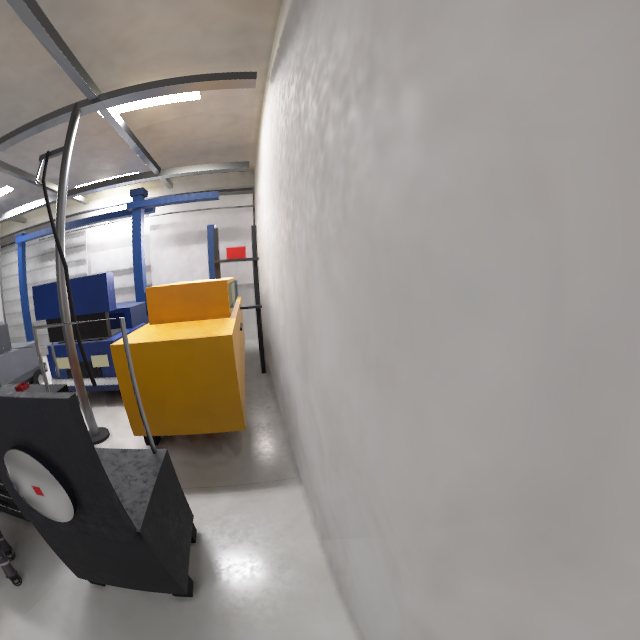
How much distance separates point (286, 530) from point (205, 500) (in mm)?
702

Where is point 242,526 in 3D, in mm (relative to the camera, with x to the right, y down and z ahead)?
(-536, 1427, 1515)

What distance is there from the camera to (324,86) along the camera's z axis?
26.23 inches

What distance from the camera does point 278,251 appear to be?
6.667 feet

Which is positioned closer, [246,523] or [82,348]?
[246,523]

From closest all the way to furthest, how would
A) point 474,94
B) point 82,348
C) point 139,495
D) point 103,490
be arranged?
1. point 474,94
2. point 103,490
3. point 139,495
4. point 82,348

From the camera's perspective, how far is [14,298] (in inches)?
183.46

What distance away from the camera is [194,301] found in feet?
9.355

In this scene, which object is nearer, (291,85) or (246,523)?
(291,85)

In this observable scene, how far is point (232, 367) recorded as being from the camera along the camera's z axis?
7.171 ft

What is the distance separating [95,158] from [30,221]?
4125 millimetres

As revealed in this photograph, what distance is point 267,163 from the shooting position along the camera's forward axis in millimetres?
2602

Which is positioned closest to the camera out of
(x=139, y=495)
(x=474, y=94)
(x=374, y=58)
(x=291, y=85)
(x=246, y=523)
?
(x=474, y=94)

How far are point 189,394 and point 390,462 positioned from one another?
2065 mm

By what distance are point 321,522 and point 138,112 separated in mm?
5158

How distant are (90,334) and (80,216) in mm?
4818

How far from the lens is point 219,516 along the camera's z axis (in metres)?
1.585

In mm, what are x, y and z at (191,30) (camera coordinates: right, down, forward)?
(-1269, -2859, 1466)

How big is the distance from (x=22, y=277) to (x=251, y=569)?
8.254 meters

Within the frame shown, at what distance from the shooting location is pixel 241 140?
438.6 centimetres

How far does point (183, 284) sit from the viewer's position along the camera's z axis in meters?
2.789

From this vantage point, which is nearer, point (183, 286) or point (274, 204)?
point (274, 204)

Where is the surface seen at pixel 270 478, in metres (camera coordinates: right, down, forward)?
(-0.413, 1.323, 2.053)
